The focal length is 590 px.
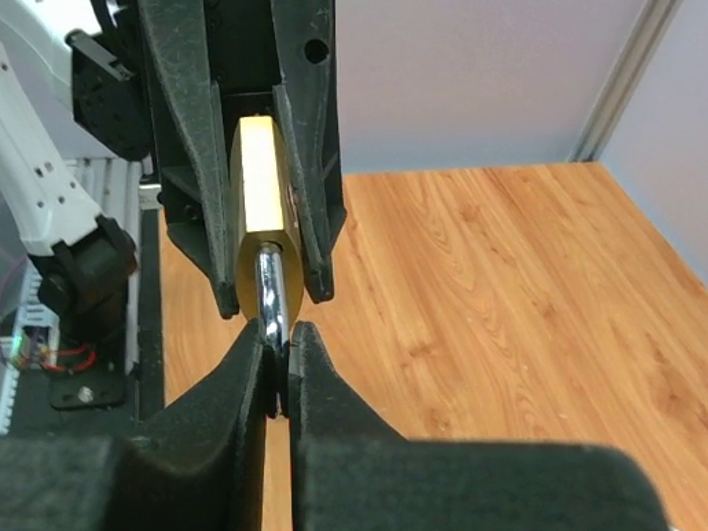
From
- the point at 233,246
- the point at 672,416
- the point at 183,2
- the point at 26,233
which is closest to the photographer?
the point at 233,246

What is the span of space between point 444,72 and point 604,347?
427mm

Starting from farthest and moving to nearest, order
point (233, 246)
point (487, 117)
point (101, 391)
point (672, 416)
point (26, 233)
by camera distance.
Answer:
1. point (487, 117)
2. point (672, 416)
3. point (101, 391)
4. point (26, 233)
5. point (233, 246)

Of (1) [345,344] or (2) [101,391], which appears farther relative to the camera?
(1) [345,344]

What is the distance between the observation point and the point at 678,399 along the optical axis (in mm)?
681

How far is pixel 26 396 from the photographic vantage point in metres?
0.557

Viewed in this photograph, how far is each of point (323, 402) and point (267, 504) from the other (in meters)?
0.045

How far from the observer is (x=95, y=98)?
1.039ft

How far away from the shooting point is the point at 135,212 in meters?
0.762

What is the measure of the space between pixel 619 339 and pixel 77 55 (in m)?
0.660

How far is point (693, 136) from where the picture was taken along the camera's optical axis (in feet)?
2.714

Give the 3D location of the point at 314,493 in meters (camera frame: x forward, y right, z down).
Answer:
(0.032, -0.002, 0.012)

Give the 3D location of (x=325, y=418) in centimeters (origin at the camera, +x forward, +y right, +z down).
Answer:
(8.5, -0.4, 2.2)

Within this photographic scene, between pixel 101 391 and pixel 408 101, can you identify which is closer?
pixel 101 391

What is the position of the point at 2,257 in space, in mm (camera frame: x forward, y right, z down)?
(671, -419, -9)

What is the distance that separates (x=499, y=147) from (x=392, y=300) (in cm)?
39.6

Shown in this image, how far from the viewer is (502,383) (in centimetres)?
66.0

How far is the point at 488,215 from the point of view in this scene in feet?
2.821

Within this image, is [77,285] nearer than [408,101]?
Yes

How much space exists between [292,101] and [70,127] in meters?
0.720

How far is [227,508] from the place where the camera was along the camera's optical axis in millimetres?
60

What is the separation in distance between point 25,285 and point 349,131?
1.608ft

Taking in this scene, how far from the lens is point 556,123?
0.969 metres
